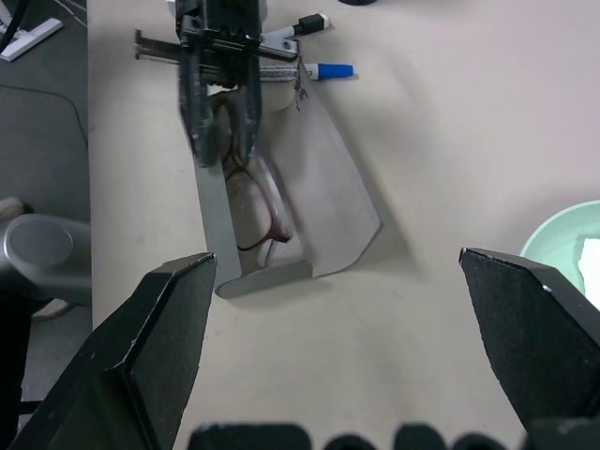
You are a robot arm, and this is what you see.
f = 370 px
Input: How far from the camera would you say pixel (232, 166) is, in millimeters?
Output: 248 mm
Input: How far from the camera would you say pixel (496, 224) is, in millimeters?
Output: 245 mm
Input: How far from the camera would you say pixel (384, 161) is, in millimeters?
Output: 267 mm
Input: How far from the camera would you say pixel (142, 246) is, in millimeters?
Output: 229 mm
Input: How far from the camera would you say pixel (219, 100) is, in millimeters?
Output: 249 mm
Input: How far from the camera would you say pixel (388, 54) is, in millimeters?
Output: 324 mm
